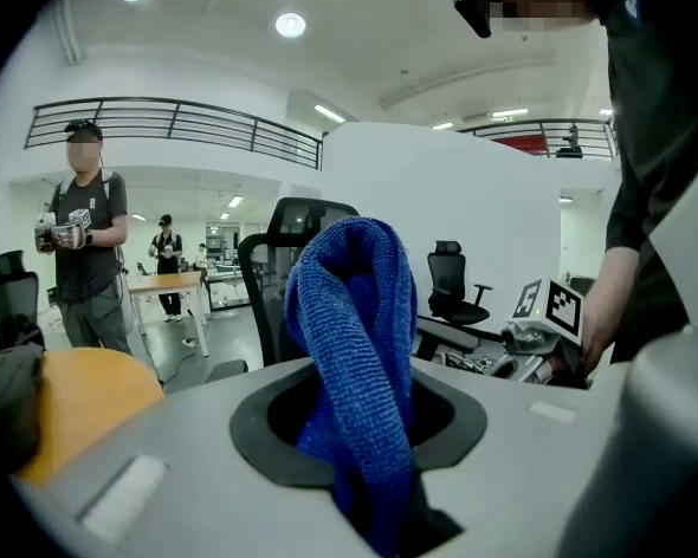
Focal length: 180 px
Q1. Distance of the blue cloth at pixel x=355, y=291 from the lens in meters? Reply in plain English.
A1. The camera is 0.09 meters from the blue cloth at pixel x=355, y=291.

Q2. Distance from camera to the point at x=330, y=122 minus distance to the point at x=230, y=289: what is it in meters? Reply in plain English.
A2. It's 0.98 meters farther away.

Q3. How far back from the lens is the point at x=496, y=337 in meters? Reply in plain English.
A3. 1.67 meters.

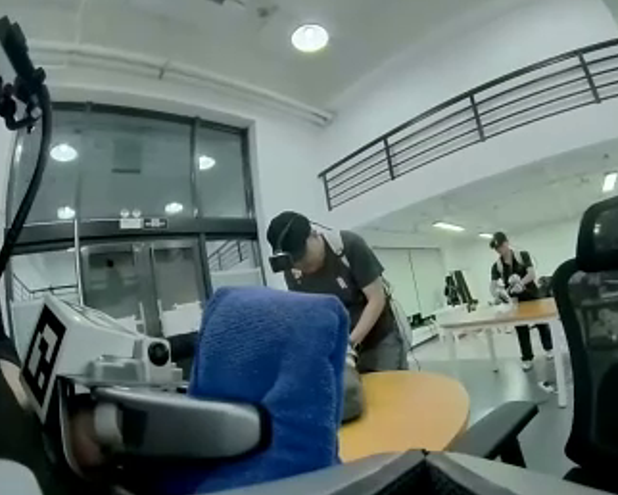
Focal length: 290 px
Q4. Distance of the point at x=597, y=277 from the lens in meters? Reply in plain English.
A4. The camera is 0.45 meters from the point at x=597, y=277.

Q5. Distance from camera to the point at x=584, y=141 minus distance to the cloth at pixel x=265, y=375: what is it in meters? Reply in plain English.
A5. It's 2.12 meters farther away.

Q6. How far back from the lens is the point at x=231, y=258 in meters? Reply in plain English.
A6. 4.84 meters.

